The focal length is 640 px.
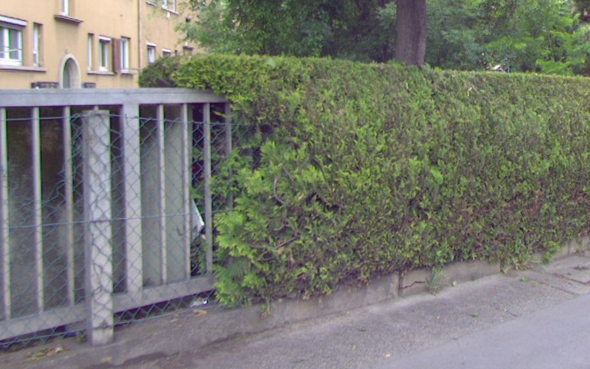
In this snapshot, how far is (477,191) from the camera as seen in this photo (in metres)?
4.77

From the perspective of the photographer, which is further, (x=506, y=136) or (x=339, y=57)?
(x=506, y=136)

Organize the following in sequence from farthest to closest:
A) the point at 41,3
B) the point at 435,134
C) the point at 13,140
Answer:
the point at 41,3 → the point at 435,134 → the point at 13,140

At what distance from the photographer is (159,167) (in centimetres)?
362

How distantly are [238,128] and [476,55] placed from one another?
10260 mm

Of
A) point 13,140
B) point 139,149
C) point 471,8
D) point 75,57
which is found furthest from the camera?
point 75,57

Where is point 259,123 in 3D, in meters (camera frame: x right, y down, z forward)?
(-0.20, -0.34, 3.77)

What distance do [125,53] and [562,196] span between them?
22.0m

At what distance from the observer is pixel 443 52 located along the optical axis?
40.6 feet

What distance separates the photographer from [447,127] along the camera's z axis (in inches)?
177

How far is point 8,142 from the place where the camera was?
3120 mm

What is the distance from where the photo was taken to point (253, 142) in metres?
3.81

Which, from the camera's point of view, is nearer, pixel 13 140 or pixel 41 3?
pixel 13 140

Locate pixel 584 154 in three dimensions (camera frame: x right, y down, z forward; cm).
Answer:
(262, -24, 557)

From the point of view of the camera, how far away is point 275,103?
145 inches

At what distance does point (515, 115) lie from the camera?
4959 millimetres

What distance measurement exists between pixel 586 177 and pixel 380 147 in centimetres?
266

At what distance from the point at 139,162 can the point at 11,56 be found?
1504cm

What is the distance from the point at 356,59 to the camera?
178 inches

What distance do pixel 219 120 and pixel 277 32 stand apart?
971 centimetres

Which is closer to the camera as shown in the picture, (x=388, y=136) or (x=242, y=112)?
(x=242, y=112)

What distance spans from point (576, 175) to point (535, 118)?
2.79 ft

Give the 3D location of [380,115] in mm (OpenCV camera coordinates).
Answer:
(553, -422, 4085)
